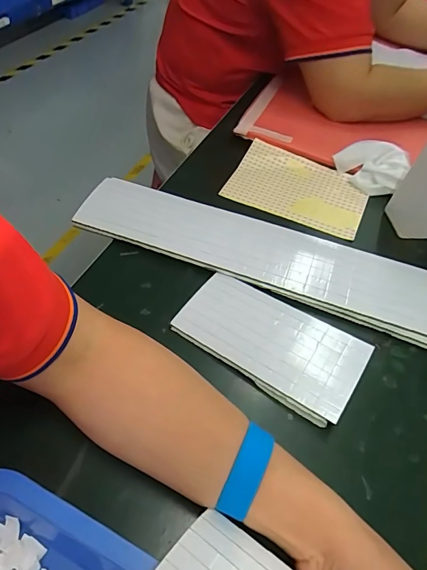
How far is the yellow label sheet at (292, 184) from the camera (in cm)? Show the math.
Endpoints: (236, 168), (363, 214)
Actual size ≈ 17.6 cm
Size in the image = sqrt((363 - 236)^2 + (214 - 168)^2) = 135 px
Focal length ≈ 400 px
Depth = focal length * actual size / size in the image = 400 * 17.6 / 135 = 52.1 cm
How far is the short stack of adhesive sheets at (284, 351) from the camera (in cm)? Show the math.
Endpoints: (183, 305), (354, 390)
Actual size ≈ 17.5 cm
Size in the image = sqrt((354 - 183)^2 + (390 - 305)^2) = 191 px
Depth = focal length * actual size / size in the image = 400 * 17.5 / 191 = 36.6 cm
